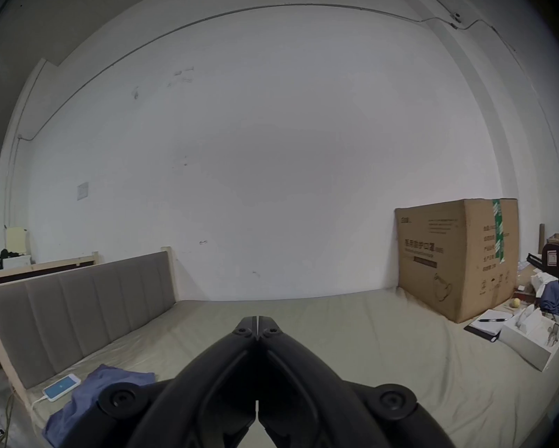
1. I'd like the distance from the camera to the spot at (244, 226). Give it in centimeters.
120.4 centimeters.
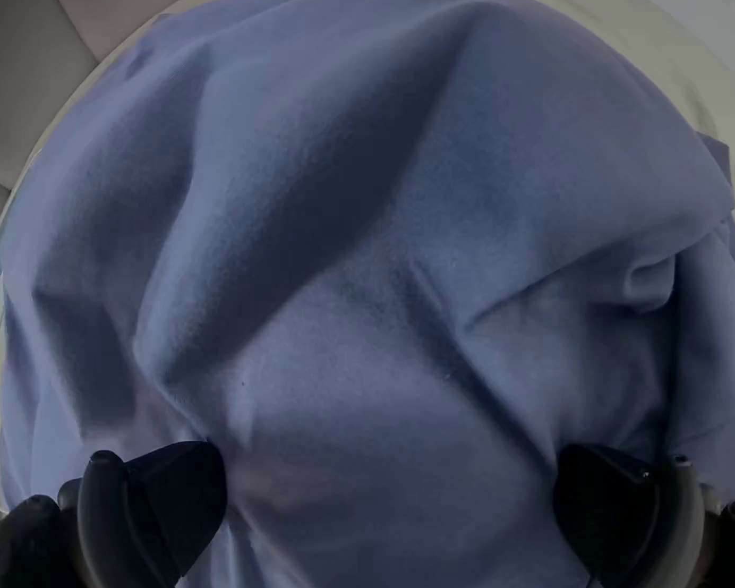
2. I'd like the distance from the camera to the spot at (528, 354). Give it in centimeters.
7.9 centimeters.
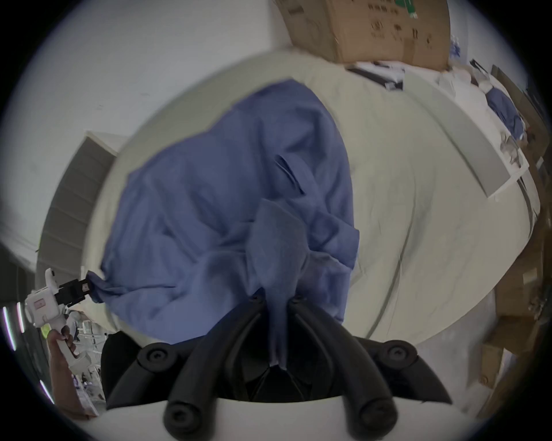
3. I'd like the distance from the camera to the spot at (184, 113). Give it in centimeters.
43.4 centimeters.
